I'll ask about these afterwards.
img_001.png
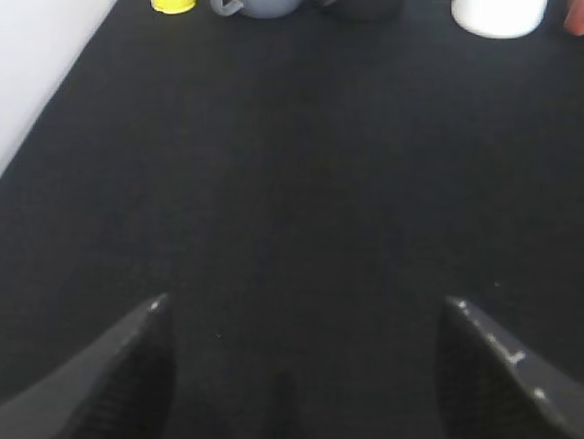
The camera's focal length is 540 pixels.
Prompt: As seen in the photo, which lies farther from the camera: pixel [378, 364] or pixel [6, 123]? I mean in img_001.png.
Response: pixel [6, 123]

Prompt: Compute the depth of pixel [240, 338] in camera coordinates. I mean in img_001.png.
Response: 12.1 inches

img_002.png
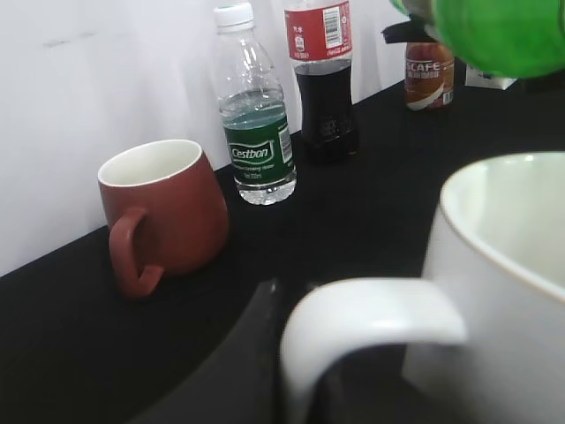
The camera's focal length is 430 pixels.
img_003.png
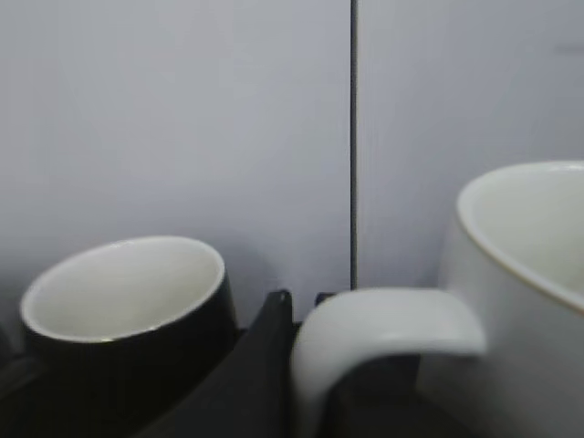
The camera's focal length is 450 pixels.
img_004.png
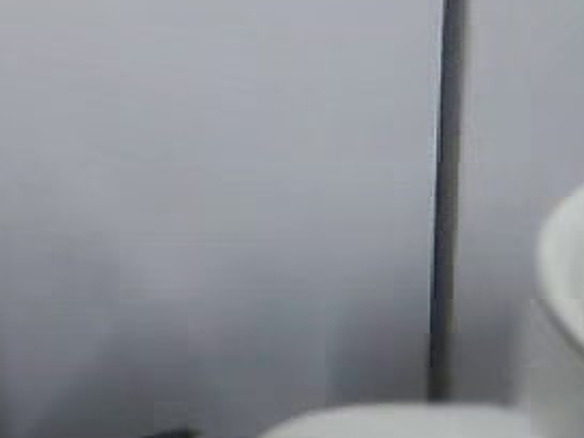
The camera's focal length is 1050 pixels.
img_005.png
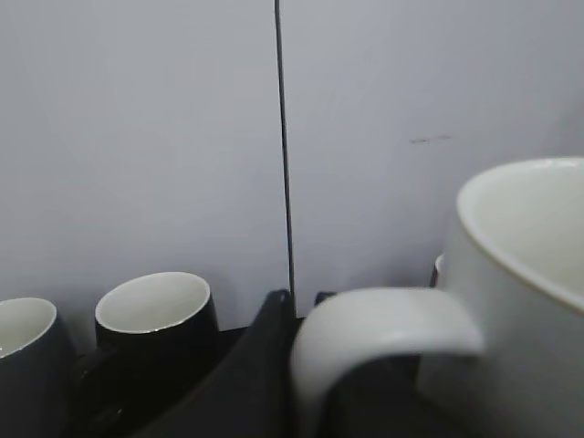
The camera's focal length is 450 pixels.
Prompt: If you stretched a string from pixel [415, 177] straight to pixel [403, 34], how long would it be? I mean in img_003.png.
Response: 3.5 inches

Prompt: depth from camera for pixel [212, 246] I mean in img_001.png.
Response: 13.7 inches

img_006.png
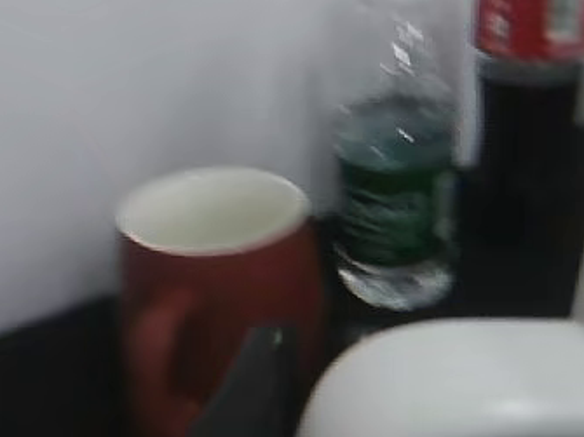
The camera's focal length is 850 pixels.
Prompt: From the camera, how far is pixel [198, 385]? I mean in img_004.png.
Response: 7.8 inches

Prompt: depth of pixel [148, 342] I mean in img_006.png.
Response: 11.4 inches

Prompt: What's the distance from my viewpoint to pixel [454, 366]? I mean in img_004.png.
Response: 7.8 inches

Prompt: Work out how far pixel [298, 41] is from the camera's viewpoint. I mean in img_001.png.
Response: 20.0 inches

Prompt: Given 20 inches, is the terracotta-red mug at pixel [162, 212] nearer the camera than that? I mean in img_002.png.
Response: yes

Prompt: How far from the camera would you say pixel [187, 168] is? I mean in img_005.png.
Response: 15.1 inches

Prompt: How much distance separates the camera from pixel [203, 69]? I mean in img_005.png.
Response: 14.1 inches

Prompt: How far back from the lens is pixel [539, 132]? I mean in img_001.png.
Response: 16.4 inches

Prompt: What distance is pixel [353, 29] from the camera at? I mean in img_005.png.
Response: 14.4 inches

